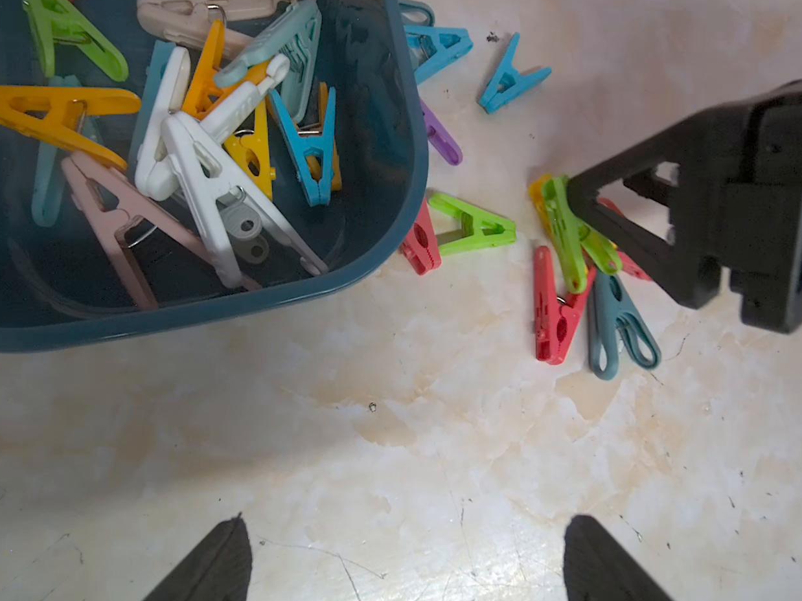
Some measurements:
Operator: lateral delta fingertips to the red clothespin at pixel column 558, row 315
(Unit: millimeters)
Robot: Something like 83 mm to the right.
Operator: Give the two-axis move, ignoring depth, that centers the gripper on the green clothespin at pixel column 56, row 21. (Unit: millimeters)
Robot: It needs 132 mm to the left and 104 mm up.
Operator: Would the gripper still be short of the red clothespin at pixel column 558, row 315 after advancing 310 mm in the direction it points?
Robot: no
Operator: how far do I still have to push forward to be even with the green clothespin at pixel column 56, row 21
(Unit: millimeters)
Robot: Something like 134 mm.
